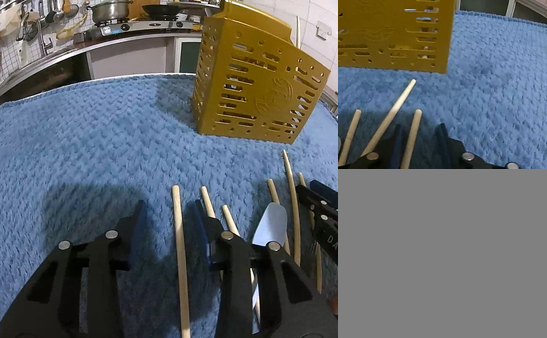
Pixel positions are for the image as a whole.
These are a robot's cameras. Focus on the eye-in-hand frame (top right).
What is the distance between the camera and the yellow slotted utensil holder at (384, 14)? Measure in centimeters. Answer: 11.8 cm
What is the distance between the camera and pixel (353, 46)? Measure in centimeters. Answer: 14.3 cm
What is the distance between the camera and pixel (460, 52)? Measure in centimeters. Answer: 20.3 cm
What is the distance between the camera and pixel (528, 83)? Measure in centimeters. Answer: 17.8 cm
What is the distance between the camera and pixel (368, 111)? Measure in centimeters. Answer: 12.6 cm
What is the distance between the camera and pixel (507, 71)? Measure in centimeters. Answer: 18.7 cm
